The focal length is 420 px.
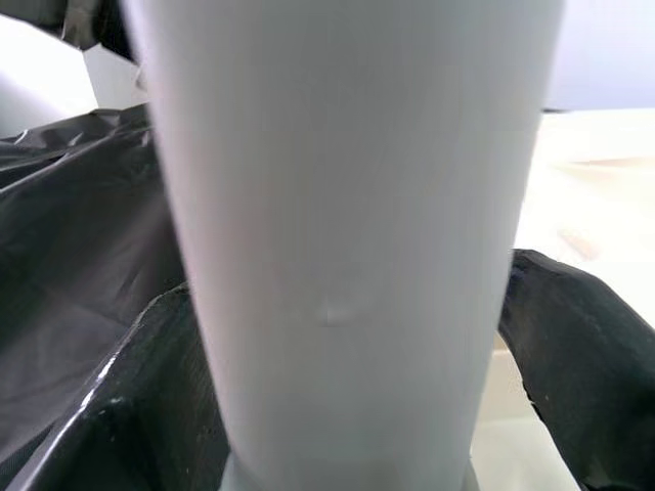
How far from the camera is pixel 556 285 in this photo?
69 millimetres

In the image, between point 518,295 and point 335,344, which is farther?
point 518,295

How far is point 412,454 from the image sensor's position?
0.07 metres

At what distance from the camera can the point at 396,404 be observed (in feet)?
0.20

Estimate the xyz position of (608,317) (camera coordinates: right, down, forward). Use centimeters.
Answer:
(4.2, 1.2, 6.2)

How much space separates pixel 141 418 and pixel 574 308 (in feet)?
0.22

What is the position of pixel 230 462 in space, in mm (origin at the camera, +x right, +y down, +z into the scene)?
(-16, 36, 67)

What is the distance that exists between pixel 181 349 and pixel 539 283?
6.0cm

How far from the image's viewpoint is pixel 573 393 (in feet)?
0.21

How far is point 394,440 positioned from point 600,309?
37mm

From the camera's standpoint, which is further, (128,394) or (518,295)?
(518,295)

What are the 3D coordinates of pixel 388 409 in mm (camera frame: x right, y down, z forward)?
(9, 25, 60)

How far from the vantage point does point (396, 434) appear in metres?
0.06

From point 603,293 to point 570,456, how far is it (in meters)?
0.03

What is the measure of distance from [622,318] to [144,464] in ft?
0.24

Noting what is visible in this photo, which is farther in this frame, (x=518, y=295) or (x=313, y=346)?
(x=518, y=295)

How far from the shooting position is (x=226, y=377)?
0.06m

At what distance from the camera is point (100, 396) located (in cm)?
5.6

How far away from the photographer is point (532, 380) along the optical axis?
7.5cm

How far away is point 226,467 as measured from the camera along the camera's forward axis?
0.07 m

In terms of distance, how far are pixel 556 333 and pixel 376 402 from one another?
33mm
